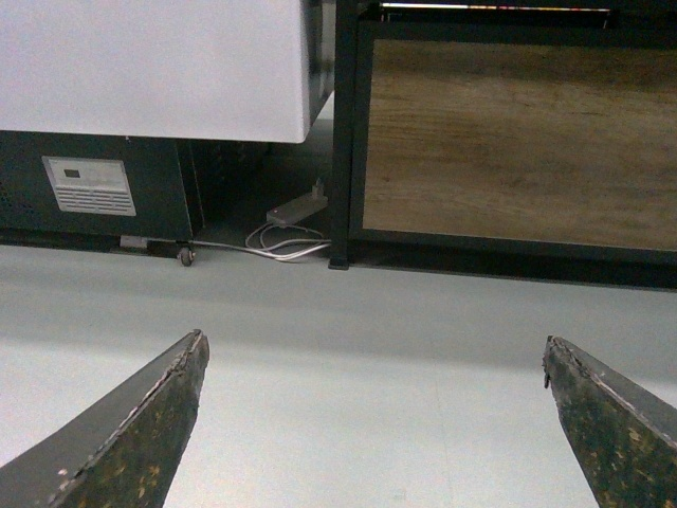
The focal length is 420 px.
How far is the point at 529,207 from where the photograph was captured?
92.3 cm

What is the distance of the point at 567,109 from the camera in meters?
0.814

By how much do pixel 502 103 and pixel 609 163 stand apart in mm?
258

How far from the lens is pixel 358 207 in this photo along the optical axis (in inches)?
38.35

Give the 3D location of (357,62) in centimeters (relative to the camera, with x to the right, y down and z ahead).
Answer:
(3.8, -38.2, 82.3)

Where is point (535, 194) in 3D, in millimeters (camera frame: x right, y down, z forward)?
(428, -138, 906)

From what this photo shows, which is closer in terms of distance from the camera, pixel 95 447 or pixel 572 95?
pixel 95 447

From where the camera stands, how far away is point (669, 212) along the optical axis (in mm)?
897

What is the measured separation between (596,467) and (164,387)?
8.5cm

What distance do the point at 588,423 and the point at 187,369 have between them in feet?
0.269

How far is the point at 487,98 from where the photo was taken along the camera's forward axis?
0.831 m

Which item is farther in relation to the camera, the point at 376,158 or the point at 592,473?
the point at 376,158

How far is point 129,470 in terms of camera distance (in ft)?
0.228

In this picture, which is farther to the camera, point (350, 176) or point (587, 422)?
point (350, 176)

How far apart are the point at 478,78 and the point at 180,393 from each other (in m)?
0.877

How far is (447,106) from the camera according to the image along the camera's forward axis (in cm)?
85.0

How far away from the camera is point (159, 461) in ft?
0.259
